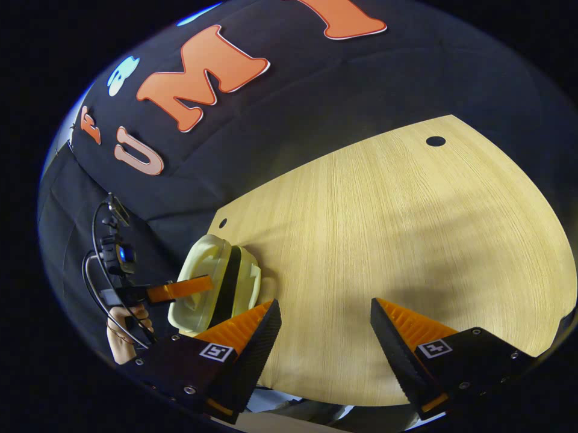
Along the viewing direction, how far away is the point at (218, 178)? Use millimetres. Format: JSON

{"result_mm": 737}

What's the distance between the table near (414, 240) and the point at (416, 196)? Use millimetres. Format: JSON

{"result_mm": 108}

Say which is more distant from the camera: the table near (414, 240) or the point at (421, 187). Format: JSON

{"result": "point at (421, 187)"}

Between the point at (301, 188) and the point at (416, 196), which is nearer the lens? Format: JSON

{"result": "point at (416, 196)"}

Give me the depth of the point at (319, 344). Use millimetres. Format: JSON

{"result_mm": 262}

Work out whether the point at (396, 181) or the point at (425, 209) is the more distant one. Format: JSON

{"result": "point at (396, 181)"}

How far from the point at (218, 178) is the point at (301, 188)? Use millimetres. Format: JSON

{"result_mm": 365}

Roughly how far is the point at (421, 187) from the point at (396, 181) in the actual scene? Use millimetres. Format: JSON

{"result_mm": 62}

